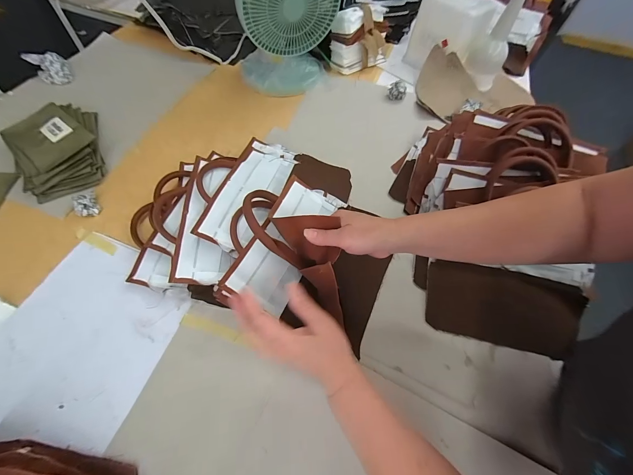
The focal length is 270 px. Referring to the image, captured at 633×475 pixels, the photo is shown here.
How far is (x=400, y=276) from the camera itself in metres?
0.480

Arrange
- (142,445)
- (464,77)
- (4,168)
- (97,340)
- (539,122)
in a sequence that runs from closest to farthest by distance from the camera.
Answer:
(142,445) < (97,340) < (539,122) < (4,168) < (464,77)

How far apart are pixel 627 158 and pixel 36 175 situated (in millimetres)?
2967

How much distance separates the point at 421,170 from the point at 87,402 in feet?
2.176

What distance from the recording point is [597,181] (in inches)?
11.27

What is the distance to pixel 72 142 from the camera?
522mm

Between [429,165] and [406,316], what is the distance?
30.6 cm

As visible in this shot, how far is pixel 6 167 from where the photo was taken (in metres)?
0.555

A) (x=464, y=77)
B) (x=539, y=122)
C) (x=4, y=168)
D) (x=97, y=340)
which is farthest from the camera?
(x=464, y=77)

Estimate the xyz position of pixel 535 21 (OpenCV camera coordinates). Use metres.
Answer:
(0.633, -0.626, 0.797)

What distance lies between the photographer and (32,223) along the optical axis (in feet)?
1.619

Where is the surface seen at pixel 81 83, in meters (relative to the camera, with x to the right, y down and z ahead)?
(-0.601, -0.394, 0.704)

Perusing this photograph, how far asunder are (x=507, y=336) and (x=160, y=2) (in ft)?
3.527

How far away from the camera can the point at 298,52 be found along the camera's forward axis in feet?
2.183

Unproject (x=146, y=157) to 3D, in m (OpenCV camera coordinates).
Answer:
(-0.355, -0.167, 0.574)

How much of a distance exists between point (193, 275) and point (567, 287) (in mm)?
591

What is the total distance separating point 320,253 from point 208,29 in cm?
76.6

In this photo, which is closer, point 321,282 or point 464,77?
point 321,282

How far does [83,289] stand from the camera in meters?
0.438

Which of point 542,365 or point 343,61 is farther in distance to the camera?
point 343,61

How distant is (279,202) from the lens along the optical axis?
461 mm

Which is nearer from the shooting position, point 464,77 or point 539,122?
point 539,122

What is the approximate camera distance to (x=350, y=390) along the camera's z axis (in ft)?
0.949
